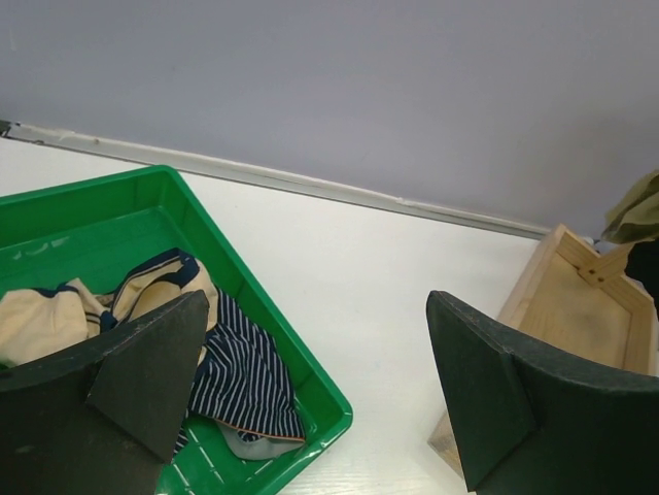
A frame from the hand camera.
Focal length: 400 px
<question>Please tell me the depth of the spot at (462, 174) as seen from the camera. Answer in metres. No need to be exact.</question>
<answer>around 0.73 m</answer>
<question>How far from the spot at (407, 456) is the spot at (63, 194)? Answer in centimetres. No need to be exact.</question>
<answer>around 46 cm</answer>
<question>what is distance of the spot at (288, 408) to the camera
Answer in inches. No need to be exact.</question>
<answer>around 16 in</answer>
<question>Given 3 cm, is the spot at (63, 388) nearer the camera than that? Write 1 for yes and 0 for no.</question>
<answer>0</answer>
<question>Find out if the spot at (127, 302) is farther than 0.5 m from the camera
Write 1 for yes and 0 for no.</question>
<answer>0</answer>
